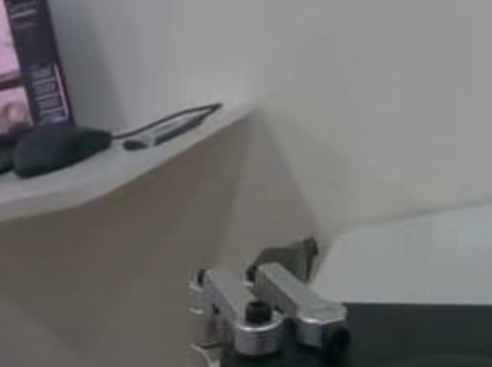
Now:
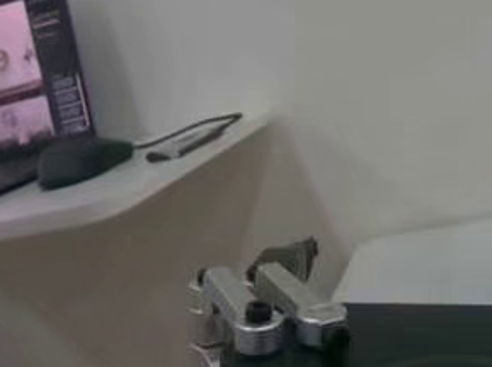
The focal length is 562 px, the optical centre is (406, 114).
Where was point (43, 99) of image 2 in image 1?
[21, 89]
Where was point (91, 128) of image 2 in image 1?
[69, 118]
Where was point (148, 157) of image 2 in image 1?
[126, 145]
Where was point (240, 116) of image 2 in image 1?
[219, 106]
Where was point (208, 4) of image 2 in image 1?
out of view
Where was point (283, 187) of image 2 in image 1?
[263, 178]
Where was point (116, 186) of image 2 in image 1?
[93, 172]
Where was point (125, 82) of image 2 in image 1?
[104, 73]
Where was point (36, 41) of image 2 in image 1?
[14, 31]
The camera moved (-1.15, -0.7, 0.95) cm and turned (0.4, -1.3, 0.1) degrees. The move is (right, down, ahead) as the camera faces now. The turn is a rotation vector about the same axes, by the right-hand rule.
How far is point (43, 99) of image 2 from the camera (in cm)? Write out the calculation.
Match in image 1: (21, 89)
Lens distortion: small
Without the rotation = (21, 89) rotated by (-0.4, 1.3, -0.1) degrees = (40, 94)
Disparity in y = 94 − 99 = -5 px, too small to triangulate
Depth by eye ≈ 74.4 cm
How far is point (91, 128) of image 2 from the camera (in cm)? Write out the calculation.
Match in image 1: (69, 118)
Lens distortion: small
Without the rotation = (69, 118) rotated by (-0.4, 1.3, -0.1) degrees = (86, 122)
Disparity in y = 122 − 128 = -6 px, too small to triangulate
Depth by eye ≈ 73.8 cm
